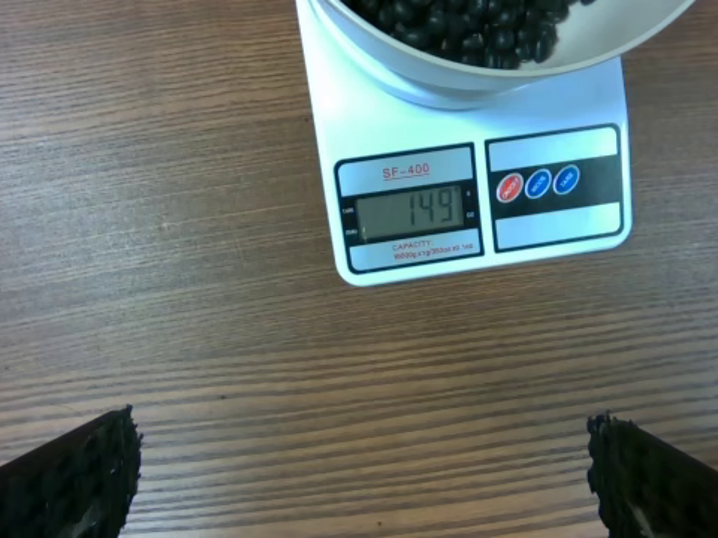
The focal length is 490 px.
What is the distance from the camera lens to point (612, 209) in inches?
9.43

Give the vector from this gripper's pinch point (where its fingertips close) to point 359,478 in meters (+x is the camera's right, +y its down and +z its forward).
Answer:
(-0.002, 0.080, 0.168)

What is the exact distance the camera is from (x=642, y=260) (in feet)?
0.852

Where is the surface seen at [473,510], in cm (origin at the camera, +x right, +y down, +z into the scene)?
(6.4, 13.4, 26.6)

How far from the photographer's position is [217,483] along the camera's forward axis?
10.30 inches

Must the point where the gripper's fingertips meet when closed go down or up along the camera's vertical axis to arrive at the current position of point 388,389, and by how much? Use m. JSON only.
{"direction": "down", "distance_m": 0.031}

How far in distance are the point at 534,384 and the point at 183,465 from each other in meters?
0.194

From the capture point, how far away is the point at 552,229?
0.240 m

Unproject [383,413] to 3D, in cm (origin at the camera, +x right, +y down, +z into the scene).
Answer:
(1.3, 7.8, 26.1)

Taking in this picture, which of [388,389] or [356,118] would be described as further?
[388,389]

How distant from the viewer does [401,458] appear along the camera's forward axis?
0.263 meters

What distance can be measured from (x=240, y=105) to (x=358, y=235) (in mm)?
92

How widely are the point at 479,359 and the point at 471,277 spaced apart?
1.77 inches

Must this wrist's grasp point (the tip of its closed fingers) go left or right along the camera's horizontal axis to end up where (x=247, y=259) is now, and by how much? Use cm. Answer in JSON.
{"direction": "left", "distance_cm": 6.0}

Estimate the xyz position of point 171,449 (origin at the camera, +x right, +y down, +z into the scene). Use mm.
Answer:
(-100, 96, 260)

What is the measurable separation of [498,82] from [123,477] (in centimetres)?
15.1

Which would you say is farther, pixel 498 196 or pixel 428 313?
pixel 428 313

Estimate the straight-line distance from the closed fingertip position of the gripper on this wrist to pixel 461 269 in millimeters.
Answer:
159

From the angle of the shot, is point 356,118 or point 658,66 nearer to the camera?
point 356,118

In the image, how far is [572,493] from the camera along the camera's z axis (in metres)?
0.266

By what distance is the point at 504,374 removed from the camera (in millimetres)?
262

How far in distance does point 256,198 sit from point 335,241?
50 mm

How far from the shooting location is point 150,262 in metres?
0.254

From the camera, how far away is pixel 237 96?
250 mm

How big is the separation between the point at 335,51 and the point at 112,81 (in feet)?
0.379
